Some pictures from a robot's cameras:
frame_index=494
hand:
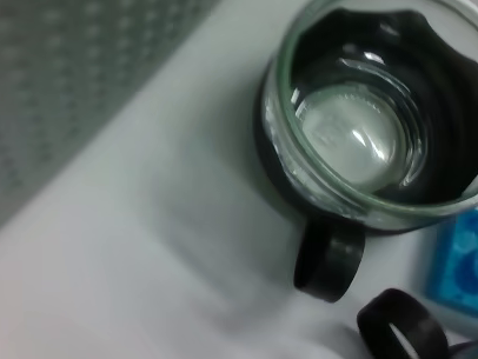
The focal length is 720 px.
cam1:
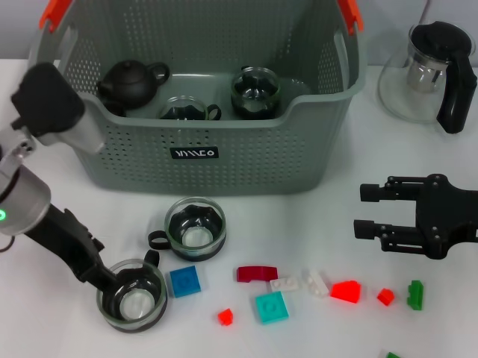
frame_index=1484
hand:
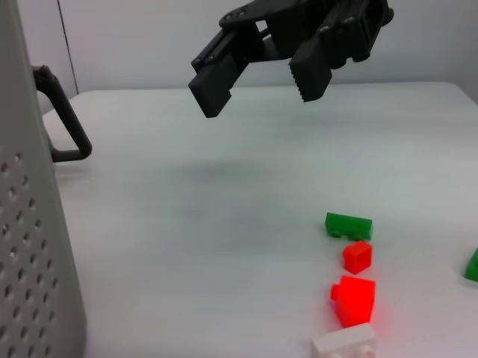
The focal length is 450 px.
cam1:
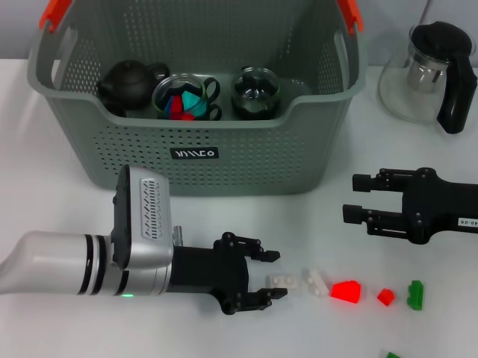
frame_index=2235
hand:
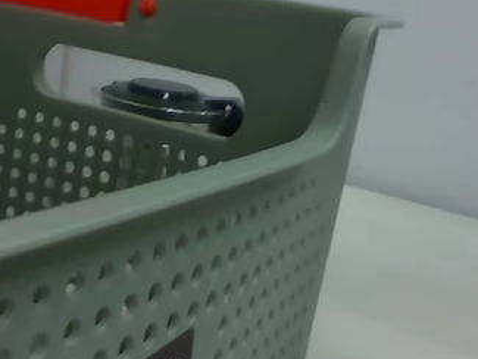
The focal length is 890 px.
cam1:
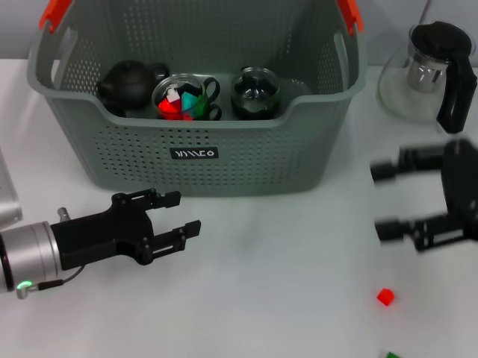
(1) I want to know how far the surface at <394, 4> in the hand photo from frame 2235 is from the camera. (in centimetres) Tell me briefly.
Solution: Estimated at 90.0 cm.
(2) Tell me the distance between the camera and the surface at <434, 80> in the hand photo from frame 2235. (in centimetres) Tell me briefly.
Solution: About 89.2 cm from the camera.
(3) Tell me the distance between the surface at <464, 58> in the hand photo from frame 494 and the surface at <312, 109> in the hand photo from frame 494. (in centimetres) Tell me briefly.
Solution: About 5.1 cm apart.
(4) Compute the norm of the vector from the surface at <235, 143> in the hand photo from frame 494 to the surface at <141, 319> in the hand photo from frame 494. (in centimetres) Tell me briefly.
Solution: Just about 6.7 cm.
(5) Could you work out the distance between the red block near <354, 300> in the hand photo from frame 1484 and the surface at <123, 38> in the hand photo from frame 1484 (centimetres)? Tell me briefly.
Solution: About 63.5 cm apart.
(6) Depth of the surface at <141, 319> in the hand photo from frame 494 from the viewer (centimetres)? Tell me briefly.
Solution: The depth is 22.7 cm.
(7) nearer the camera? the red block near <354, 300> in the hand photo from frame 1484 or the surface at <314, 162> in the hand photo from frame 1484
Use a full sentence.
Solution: The red block near <354, 300> in the hand photo from frame 1484 sits closer.
